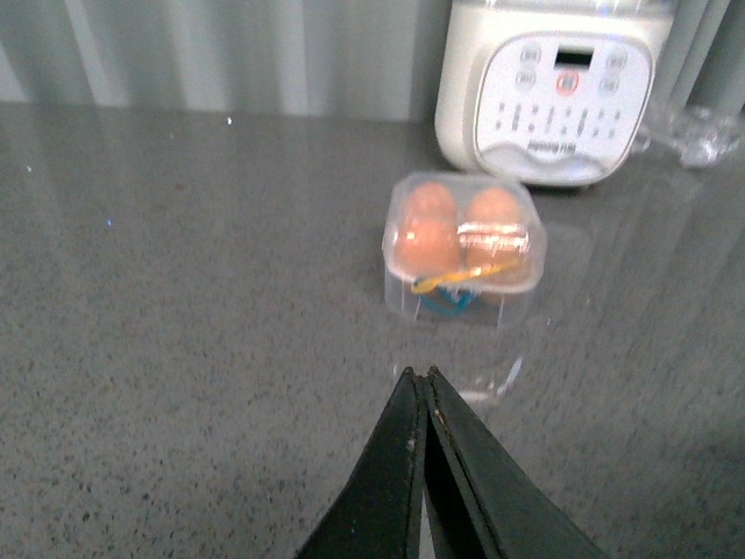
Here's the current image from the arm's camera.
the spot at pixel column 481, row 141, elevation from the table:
6 cm
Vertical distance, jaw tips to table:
11 cm
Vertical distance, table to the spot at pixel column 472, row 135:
6 cm
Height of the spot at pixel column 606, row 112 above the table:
9 cm
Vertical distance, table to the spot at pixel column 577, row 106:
9 cm
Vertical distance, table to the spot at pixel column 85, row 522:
0 cm
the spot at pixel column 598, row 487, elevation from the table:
0 cm
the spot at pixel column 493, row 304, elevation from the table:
2 cm
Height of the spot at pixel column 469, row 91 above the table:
10 cm
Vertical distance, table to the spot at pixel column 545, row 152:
5 cm
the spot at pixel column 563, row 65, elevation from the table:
13 cm
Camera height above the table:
19 cm
